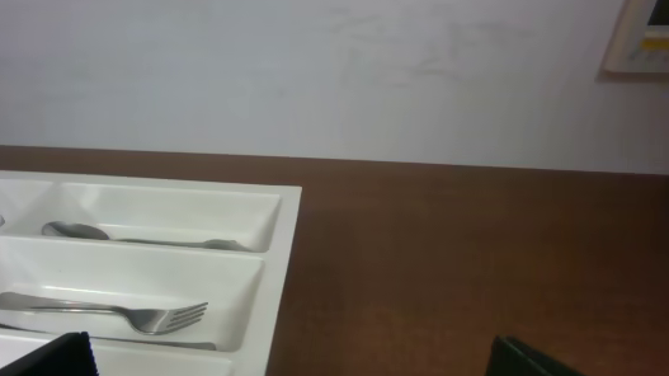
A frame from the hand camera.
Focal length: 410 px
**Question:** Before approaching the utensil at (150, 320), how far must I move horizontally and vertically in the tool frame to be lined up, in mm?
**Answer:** It's 110mm left and 151mm down.

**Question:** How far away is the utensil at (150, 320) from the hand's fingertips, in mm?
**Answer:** Looks like 265mm.

